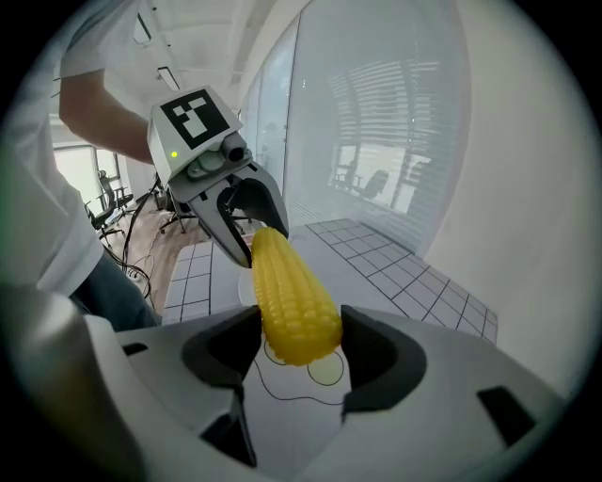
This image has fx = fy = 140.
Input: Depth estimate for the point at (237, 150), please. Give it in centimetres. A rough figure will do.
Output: 13 cm
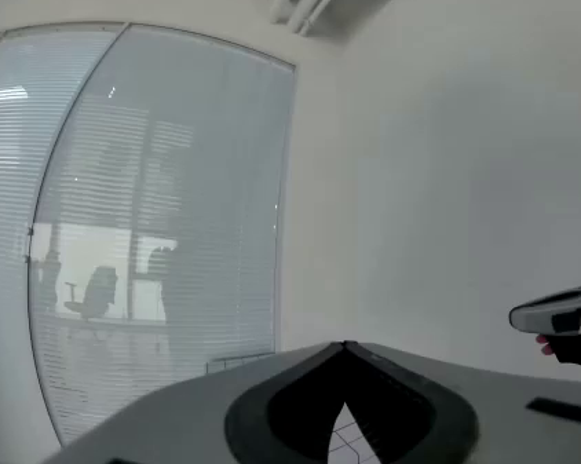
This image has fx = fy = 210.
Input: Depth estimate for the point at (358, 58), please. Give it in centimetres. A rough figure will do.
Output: 109 cm
